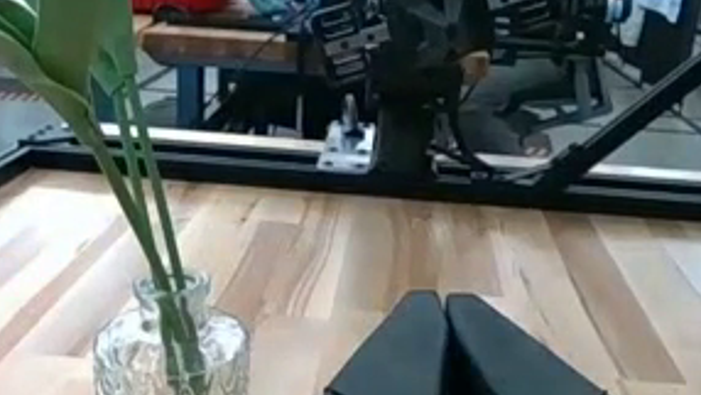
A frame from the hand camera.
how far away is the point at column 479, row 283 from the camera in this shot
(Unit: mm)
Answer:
594mm
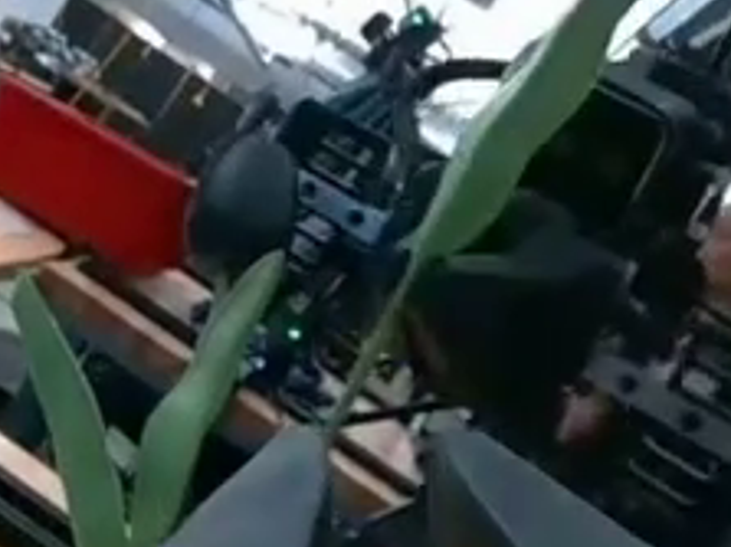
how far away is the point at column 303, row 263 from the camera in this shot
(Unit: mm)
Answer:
351mm
